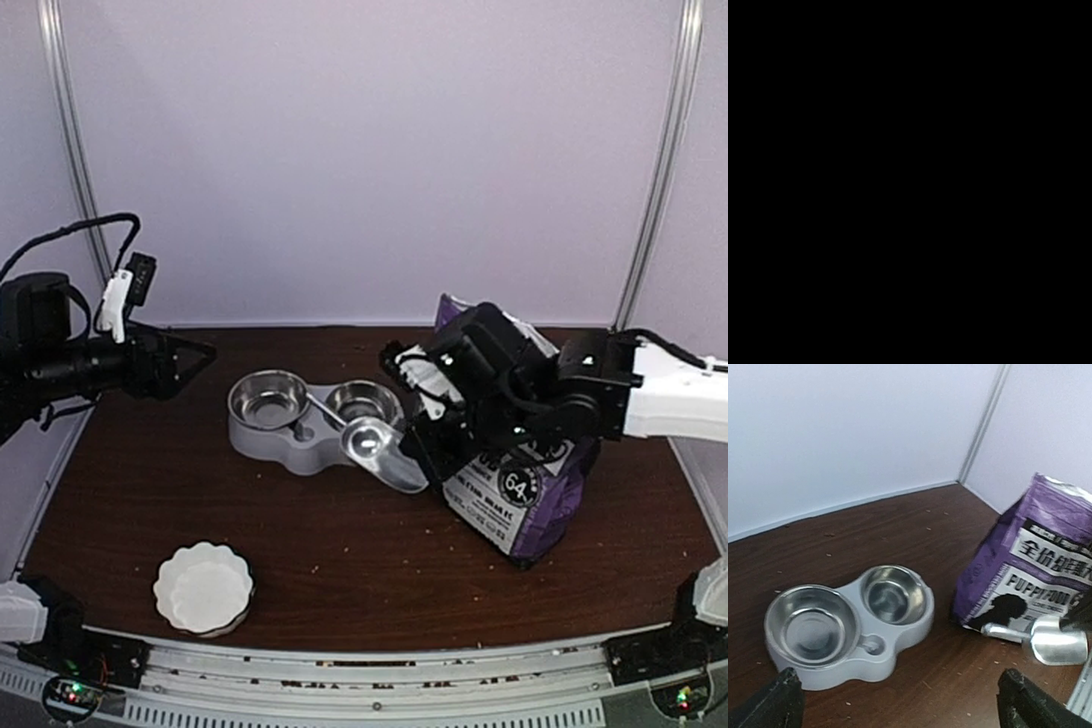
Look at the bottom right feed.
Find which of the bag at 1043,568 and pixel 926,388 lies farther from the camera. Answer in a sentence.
Pixel 926,388 is the farther one.

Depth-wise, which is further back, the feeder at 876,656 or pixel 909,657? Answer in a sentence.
Pixel 909,657 is more distant.

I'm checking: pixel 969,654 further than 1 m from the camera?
Nope

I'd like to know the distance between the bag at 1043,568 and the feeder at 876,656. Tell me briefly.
0.275 m or so.

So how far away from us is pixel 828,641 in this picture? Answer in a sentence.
The depth is 0.361 m.

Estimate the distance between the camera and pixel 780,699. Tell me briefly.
Estimated at 0.070 m.

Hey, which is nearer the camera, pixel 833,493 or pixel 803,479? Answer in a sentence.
That would be pixel 803,479.

